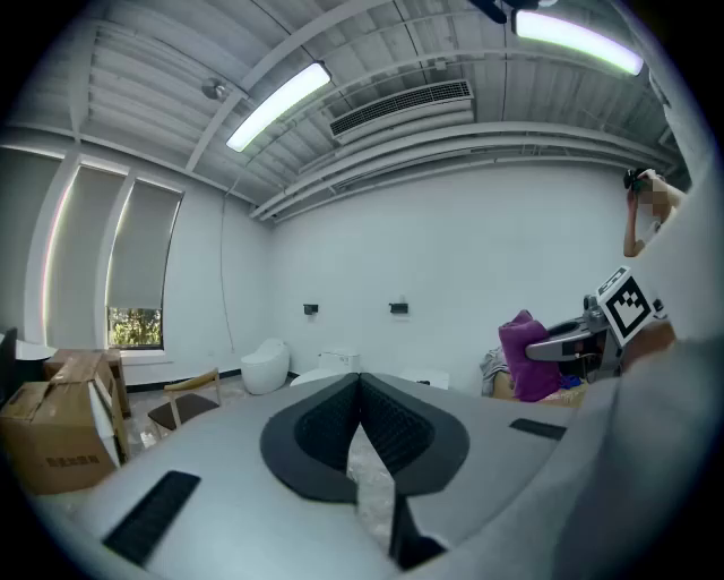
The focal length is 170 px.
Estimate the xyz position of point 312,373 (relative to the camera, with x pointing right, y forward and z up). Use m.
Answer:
(-0.434, 1.452, -0.760)

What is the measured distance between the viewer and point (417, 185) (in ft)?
5.320

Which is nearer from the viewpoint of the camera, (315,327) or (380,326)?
(380,326)

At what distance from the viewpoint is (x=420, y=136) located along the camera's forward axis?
44.87 inches

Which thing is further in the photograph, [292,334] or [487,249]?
[292,334]

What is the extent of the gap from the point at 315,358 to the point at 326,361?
0.559m

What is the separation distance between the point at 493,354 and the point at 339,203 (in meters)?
2.351

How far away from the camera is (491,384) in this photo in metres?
0.896

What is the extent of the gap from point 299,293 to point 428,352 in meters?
1.773

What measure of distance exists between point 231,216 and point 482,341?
3491 mm

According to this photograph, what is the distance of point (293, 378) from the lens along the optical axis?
2233 millimetres

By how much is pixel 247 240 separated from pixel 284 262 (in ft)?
2.328

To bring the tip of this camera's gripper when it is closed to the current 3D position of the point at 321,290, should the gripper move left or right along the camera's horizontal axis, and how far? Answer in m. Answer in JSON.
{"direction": "left", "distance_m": 0.486}

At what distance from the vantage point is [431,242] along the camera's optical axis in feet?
5.044

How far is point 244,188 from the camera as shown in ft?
6.733

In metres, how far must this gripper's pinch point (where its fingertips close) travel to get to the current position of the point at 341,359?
1.583

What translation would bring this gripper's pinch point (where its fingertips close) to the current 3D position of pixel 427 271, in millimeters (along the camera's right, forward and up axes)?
(629, 1435, 240)

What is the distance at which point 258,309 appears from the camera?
2474 millimetres

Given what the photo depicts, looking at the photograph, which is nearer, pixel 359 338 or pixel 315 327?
pixel 359 338

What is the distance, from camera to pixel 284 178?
2.105 meters

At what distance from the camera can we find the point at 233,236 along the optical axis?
84.25 inches

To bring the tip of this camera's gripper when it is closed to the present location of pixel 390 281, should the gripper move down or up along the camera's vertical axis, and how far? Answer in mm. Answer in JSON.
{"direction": "up", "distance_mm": 150}

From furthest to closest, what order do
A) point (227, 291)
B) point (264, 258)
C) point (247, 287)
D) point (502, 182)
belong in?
point (264, 258) > point (247, 287) > point (227, 291) > point (502, 182)

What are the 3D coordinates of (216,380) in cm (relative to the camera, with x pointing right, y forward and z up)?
(-87.0, 78.2, -54.2)

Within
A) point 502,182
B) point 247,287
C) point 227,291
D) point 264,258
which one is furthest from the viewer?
point 264,258

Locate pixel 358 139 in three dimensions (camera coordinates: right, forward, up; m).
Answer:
(-0.018, 1.358, 1.497)

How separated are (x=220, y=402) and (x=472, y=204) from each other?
8.395 ft
